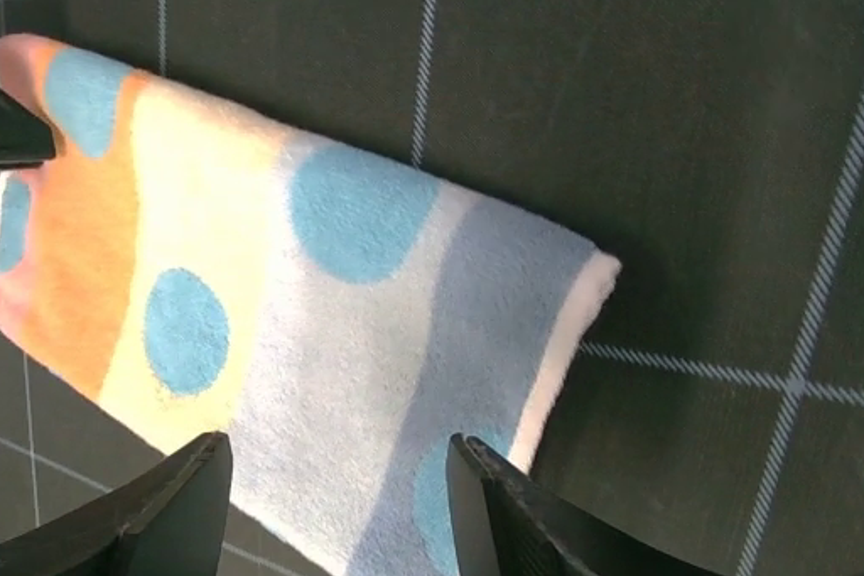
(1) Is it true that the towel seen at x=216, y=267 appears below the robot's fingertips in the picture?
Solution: no
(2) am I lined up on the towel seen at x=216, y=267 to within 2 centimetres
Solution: no
